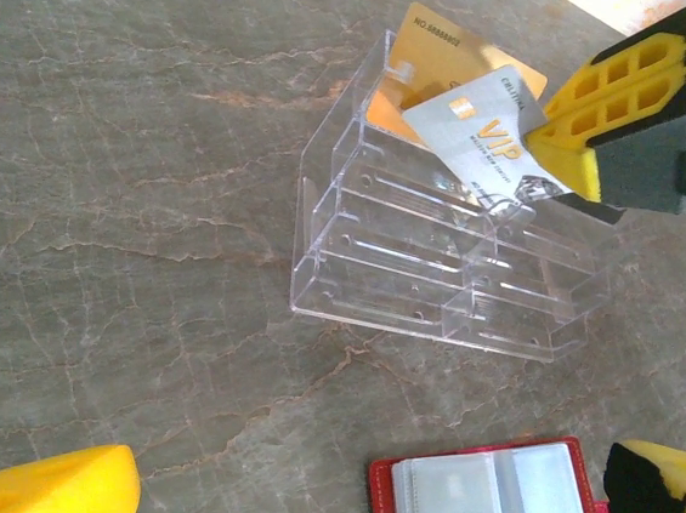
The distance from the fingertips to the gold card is 19.7 cm.
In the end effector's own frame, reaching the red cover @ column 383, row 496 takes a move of 0.8 cm right, 11.8 cm down and 9.5 cm forward.
